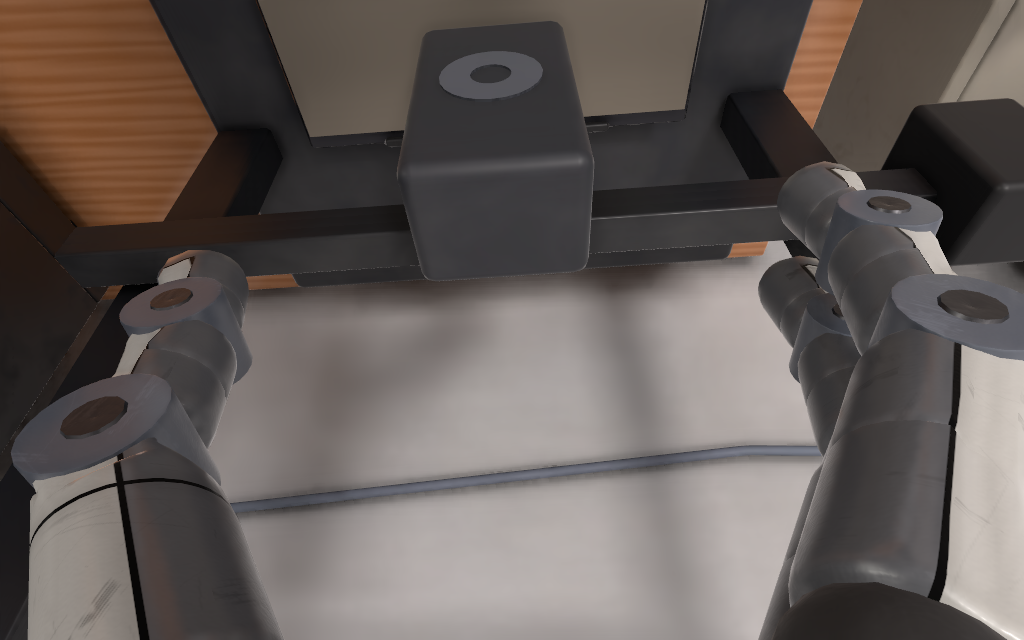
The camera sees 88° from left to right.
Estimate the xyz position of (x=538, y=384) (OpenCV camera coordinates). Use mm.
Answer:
(24, 57, 477)

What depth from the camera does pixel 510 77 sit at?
0.202 m

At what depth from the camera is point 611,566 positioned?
0.374m

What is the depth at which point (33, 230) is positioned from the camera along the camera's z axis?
1.413ft

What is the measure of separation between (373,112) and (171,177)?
0.250 metres

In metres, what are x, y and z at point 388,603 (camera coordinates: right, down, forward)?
(-0.085, 0.194, 0.367)

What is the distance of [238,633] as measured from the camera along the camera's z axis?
0.054m

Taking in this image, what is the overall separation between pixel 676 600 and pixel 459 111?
0.336 m

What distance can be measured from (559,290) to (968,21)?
39.3 centimetres

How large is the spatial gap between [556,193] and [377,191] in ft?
0.831

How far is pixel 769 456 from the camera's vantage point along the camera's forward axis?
41.9cm

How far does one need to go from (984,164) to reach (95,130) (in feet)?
1.831

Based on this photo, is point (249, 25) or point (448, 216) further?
point (249, 25)

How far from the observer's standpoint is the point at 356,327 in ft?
1.755

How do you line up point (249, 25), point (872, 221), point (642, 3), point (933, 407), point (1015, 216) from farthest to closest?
point (249, 25) → point (642, 3) → point (1015, 216) → point (872, 221) → point (933, 407)

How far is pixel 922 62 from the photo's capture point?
471mm

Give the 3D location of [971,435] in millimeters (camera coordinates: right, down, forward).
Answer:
(46, 12, 54)

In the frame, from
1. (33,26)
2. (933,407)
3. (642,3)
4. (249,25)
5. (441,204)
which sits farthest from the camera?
(33,26)

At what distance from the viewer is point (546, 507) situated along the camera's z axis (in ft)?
1.326

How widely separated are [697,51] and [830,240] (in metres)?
0.240

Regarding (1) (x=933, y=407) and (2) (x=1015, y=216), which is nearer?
(1) (x=933, y=407)

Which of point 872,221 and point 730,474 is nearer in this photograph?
point 872,221

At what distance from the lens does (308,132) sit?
1.051ft
